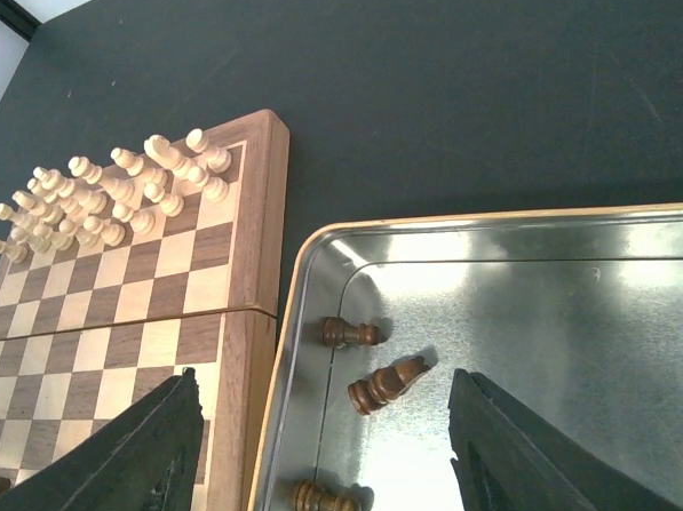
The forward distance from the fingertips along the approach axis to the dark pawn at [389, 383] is 8.3 cm.
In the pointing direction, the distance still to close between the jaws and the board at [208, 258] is 17.4 cm.
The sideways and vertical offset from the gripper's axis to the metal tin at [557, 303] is 10.5 cm to the right and 3.9 cm down.
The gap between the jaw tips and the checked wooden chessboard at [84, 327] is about 27.0 cm.
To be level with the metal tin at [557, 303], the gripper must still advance 9.7 cm.
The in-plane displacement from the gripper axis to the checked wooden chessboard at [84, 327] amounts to 16.5 cm to the left and 11.7 cm down.
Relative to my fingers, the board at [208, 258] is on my left.
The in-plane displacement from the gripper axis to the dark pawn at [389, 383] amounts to 3.1 cm to the right and 7.4 cm down.
